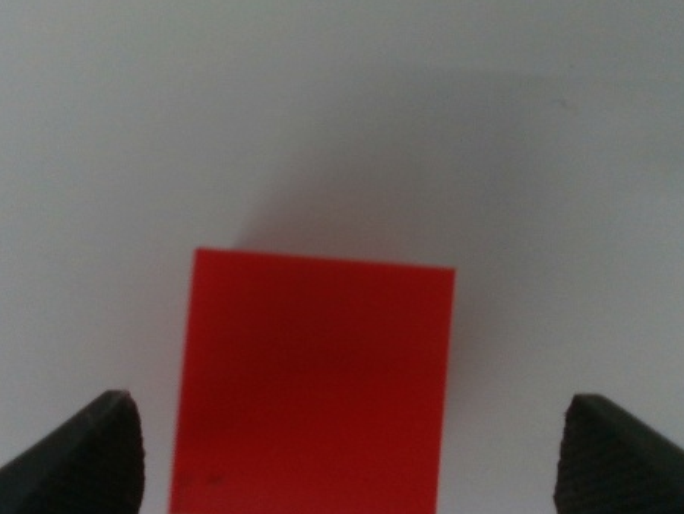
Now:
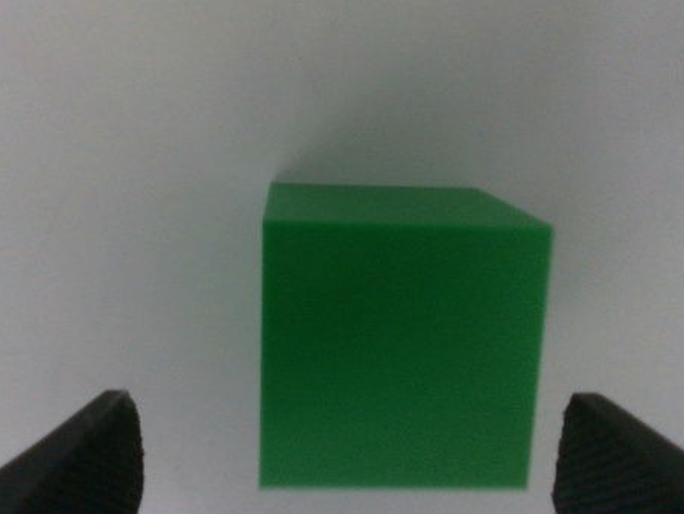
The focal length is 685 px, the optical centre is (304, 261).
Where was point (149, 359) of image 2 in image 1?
out of view
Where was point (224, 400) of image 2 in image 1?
out of view
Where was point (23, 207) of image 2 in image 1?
out of view
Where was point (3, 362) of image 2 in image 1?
out of view
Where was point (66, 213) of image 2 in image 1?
out of view
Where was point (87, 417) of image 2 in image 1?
on the gripper
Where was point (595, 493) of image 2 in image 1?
on the gripper
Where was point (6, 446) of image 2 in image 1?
out of view
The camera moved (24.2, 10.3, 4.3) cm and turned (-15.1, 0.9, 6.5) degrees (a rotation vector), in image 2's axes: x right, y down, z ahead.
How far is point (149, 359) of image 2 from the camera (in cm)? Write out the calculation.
Same point in image 1: out of view, so can't triangulate
Depth by eye ≈ 16.7 cm
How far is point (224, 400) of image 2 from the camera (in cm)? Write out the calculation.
Same point in image 1: out of view, so can't triangulate
Depth by eye ≈ 17.0 cm
